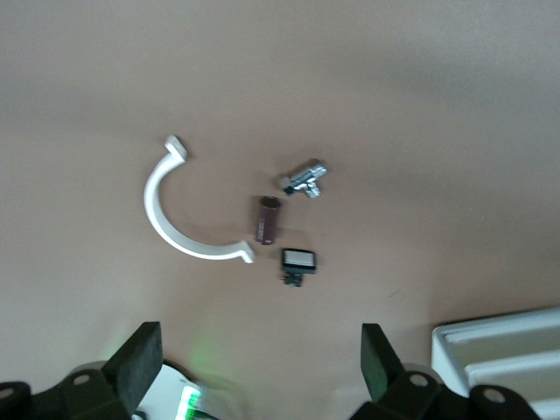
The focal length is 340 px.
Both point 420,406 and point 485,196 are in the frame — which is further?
point 485,196

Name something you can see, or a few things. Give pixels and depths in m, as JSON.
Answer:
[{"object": "white curved clamp", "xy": [162, 220], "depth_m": 0.458}]

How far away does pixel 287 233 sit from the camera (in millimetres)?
484

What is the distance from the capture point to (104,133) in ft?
1.322

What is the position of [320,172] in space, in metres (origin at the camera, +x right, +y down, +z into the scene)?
(0.046, -0.050, 0.417)

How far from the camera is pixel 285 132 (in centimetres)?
40.7

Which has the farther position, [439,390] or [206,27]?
[206,27]

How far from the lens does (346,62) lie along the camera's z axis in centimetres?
36.7

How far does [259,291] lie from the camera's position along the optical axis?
54.3 cm

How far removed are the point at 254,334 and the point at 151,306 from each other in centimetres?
18.1

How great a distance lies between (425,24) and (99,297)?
1.930 feet

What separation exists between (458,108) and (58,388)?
0.439 metres

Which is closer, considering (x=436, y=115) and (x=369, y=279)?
(x=436, y=115)

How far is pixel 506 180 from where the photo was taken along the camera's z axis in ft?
1.468

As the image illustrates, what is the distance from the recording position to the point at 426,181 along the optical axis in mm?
446

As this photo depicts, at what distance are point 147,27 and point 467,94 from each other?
35.9cm

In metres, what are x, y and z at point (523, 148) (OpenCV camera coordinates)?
(0.304, -0.083, 0.424)

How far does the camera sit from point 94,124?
1.303 feet
